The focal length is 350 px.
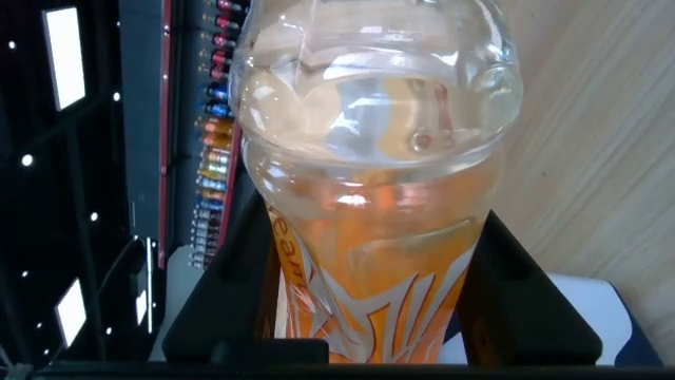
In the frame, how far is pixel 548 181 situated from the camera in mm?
235

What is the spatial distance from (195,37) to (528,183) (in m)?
1.770

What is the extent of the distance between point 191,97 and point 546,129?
1847mm

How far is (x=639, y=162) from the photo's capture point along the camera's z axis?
0.181m

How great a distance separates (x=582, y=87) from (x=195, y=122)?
190.3 centimetres

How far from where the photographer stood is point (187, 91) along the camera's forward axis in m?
1.780

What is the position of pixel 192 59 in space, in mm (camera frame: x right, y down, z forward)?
(-714, -647, 1695)

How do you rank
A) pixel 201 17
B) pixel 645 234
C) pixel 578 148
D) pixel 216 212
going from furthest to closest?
pixel 216 212 → pixel 201 17 → pixel 578 148 → pixel 645 234

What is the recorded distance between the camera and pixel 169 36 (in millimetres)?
1632

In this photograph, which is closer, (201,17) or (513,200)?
(513,200)

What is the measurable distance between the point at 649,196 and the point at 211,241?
2337 millimetres

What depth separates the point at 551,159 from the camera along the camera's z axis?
0.779 feet

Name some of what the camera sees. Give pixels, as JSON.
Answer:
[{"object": "bottle", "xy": [374, 210]}]

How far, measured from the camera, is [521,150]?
268 mm

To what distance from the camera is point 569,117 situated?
22.9cm

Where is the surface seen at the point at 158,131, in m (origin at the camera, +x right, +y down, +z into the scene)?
(-0.996, -0.329, 1.918)

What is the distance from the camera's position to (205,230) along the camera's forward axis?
7.308 feet

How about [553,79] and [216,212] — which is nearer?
[553,79]
